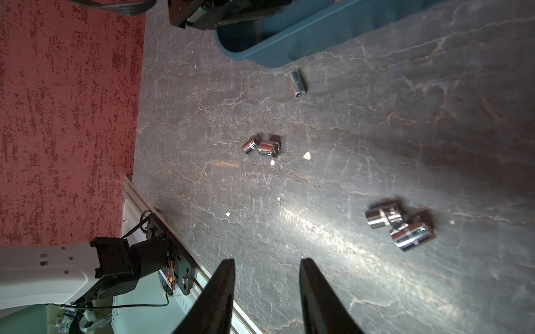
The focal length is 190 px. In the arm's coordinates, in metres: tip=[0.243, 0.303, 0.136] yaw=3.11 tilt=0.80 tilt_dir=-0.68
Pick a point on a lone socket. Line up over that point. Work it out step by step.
Lone socket: pixel (297, 84)
Where the gripper would land: (342, 216)
Error right in the picture: about -0.044 m
Error up in the picture: about 0.130 m
Picture right, in the arm's axes = (cos(yaw), sin(yaw)) = (cos(3.11), sin(3.11)) = (-1.000, 0.032)
Picture up, in the arm's axes = (-sin(yaw), cos(yaw)) = (-0.032, -1.000)
Move = error right * picture right + error up * picture up = -0.044 * (-1.000, 0.032) + 0.130 * (-0.032, -1.000) = (0.040, -0.131) m
New position = tip + move = (0.243, 0.303) + (0.040, -0.131) = (0.283, 0.172) m
Distance to move = sqrt(0.040^2 + (-0.131)^2) = 0.137 m
Already lined up (within 0.02 m)? 0.137 >= 0.02, so no
